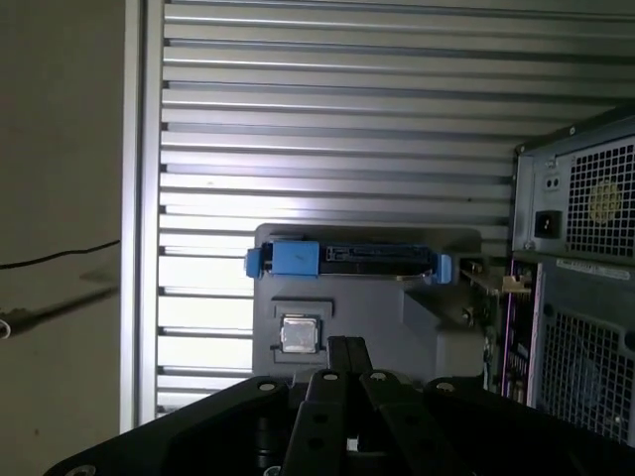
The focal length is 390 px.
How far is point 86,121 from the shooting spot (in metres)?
1.157

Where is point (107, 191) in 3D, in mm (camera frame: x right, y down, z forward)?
(-631, -153, 1167)

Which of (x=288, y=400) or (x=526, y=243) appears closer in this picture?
(x=288, y=400)

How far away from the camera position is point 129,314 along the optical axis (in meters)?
0.376

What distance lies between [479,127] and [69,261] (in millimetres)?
1224

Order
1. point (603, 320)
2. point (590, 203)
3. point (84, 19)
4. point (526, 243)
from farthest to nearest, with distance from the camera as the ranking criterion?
1. point (84, 19)
2. point (526, 243)
3. point (590, 203)
4. point (603, 320)

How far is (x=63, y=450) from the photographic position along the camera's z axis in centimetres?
121.8

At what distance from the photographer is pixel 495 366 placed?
0.388 m

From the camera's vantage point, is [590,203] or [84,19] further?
[84,19]

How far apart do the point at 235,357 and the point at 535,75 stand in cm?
39.6

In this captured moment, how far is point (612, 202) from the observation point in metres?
0.265

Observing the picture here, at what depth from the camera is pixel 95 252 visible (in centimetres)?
117.9

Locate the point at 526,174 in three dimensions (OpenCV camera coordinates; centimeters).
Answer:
(19.5, -6.4, 36.4)

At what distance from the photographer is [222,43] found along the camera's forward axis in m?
0.368

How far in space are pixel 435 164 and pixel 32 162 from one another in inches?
49.84

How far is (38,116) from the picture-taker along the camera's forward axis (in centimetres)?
116.0

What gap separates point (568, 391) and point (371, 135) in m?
0.264

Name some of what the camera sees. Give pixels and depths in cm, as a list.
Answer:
- fixture (437,297): 37.4 cm
- small square processor chip (297,335): 36.4 cm
